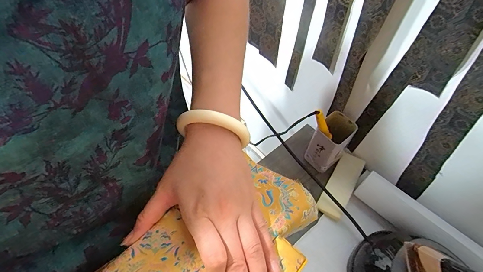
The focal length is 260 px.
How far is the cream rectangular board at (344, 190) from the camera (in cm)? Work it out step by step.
Opposite edges: (355, 156), (326, 215)
Physical size: about 13.6 cm
Size in the image = sqrt((355 - 326)^2 + (215 - 156)^2) = 66 px
Depth = focal length * physical size / size in the image = 260 * 13.6 / 66 = 53.6 cm
